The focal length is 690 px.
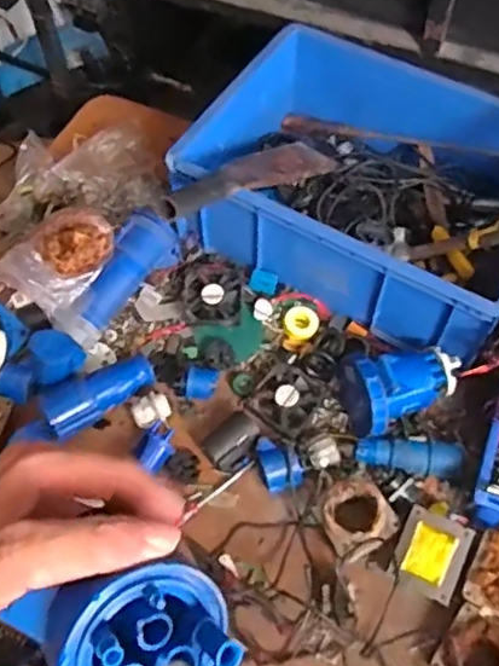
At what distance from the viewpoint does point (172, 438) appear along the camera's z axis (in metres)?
0.899

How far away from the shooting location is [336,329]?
965 mm

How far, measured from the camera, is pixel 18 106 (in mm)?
1731

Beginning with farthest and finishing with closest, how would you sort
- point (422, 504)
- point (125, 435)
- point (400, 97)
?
point (400, 97), point (125, 435), point (422, 504)

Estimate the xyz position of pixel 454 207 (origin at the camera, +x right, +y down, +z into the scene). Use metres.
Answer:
(0.322, -0.197, 1.059)

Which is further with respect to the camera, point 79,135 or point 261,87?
point 79,135

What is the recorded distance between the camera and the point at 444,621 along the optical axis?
31.06 inches

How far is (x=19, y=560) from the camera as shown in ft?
0.634

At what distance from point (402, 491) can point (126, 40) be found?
1.639 metres

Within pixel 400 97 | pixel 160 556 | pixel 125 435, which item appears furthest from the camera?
pixel 400 97

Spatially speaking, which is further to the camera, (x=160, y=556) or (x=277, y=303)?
(x=277, y=303)

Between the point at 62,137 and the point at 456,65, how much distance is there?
680 millimetres

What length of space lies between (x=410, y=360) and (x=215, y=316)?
27.7cm

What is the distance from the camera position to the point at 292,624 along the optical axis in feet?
2.621

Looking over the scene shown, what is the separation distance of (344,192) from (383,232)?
0.084m

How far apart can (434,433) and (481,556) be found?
0.554 feet

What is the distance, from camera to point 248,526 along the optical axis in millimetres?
854

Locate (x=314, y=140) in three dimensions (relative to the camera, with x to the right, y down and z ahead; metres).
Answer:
(0.110, -0.323, 1.139)

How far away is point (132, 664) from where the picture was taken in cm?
19.9

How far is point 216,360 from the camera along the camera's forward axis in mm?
936

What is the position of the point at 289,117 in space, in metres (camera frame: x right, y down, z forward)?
(0.071, -0.383, 1.204)

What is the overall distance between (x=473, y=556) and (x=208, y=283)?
0.488 meters

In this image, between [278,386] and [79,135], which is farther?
[79,135]
